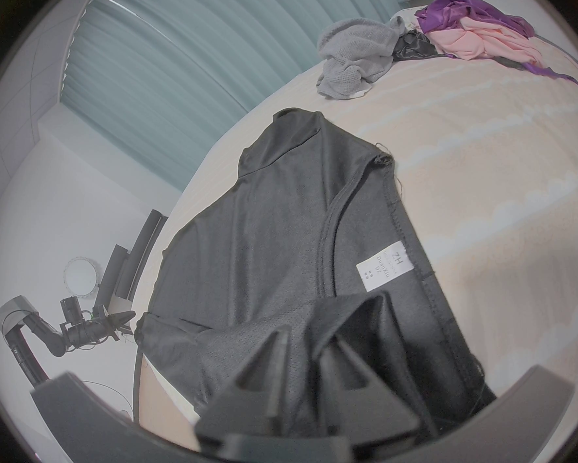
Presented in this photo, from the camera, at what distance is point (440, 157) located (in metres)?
0.10

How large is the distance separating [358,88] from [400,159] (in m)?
0.18

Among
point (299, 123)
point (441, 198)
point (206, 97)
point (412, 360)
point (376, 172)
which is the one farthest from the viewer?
point (206, 97)

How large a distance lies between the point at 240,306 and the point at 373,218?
13.2cm

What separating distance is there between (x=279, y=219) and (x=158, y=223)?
7.805ft

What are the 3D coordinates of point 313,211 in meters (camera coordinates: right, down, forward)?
(0.021, -0.017, 0.144)

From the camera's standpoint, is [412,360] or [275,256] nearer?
[412,360]

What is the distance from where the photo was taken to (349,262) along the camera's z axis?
0.347 feet

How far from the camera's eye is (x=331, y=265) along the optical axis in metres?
0.11

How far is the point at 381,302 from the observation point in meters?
0.08

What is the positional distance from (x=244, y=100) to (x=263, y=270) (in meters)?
1.66

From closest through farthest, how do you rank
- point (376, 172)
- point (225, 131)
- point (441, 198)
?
point (441, 198), point (376, 172), point (225, 131)

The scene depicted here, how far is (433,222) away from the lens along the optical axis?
0.08 metres

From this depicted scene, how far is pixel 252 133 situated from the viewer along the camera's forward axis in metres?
0.50

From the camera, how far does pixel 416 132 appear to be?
12.0cm

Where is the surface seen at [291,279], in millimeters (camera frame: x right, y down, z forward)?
(2, 36, 124)

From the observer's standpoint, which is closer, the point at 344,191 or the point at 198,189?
the point at 344,191

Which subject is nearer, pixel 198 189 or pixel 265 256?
pixel 265 256

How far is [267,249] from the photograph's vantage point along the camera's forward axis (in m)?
0.16

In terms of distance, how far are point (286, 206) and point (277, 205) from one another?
1.7cm

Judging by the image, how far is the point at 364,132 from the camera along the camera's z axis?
16.4 centimetres

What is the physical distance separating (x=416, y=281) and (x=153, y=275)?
0.71m

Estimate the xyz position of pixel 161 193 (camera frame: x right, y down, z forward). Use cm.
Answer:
(-177.9, -54.6, 203.1)
